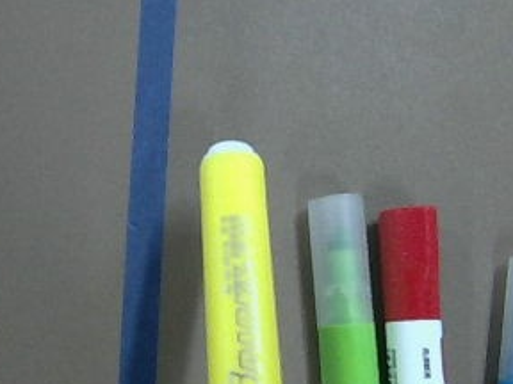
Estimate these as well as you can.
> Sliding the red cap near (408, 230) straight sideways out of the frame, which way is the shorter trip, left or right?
Right
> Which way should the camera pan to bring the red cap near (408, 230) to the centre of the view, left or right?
Right
